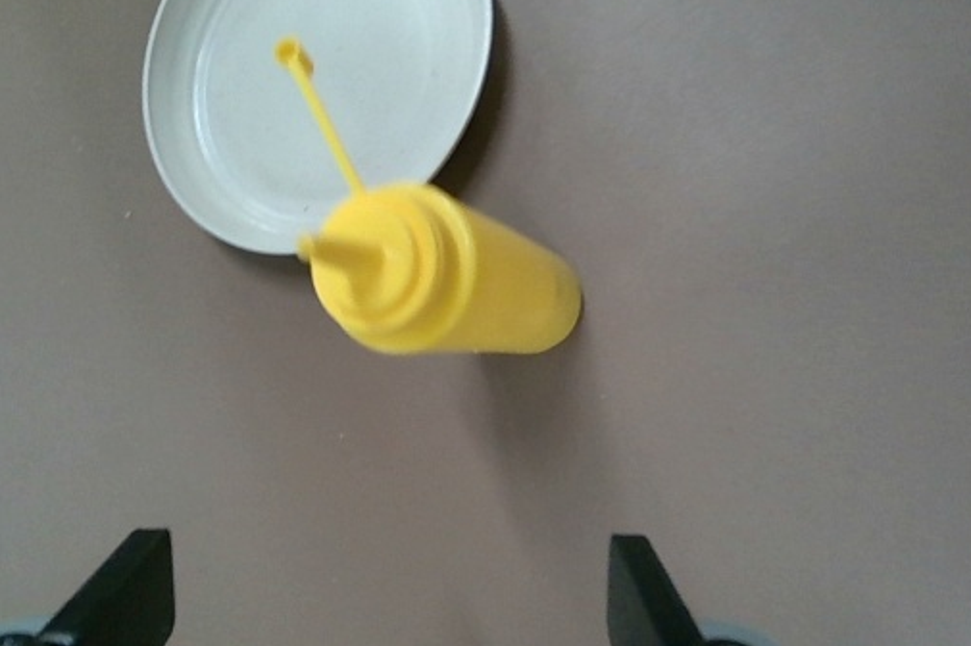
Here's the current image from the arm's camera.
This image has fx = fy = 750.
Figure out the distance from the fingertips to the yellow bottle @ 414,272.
I'd put it at 6.6 centimetres.

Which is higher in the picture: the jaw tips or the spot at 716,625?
The jaw tips are higher in the picture.

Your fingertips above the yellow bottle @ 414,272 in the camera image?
No.

